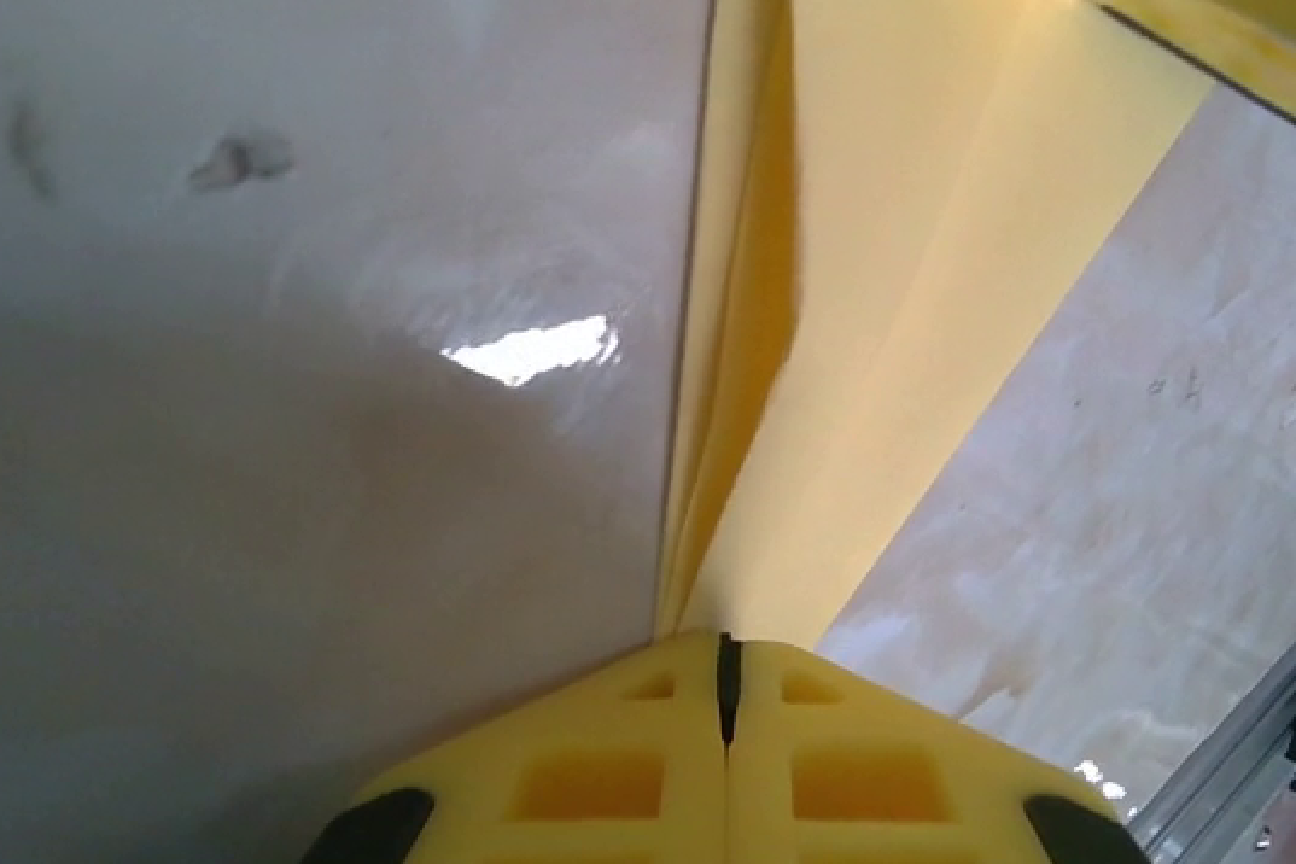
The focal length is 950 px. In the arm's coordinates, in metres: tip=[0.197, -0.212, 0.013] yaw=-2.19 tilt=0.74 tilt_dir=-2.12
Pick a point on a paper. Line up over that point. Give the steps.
Paper: pixel (930, 240)
Going straight down, the gripper lands at: (708, 676)
Offset right in the image ≈ 0.029 m
Offset up in the image ≈ 0.040 m
Image right, in the arm's axes = (cos(yaw), sin(yaw)) = (cos(-2.19), sin(-2.19)) = (-0.580, -0.814)
Image up, in the arm's axes = (-sin(yaw), cos(yaw)) = (0.814, -0.580)
Move = offset right × image right + offset up × image up = 0.029 × (-0.580, -0.814) + 0.040 × (0.814, -0.580) = (0.016, -0.047) m
New position = tip + move = (0.197, -0.212) + (0.016, -0.047) = (0.213, -0.259) m
Distance to move = √(0.016² + (-0.047)²) = 0.050 m
Lined up before moving (within 0.02 m)? 0.050 ≥ 0.02, so no
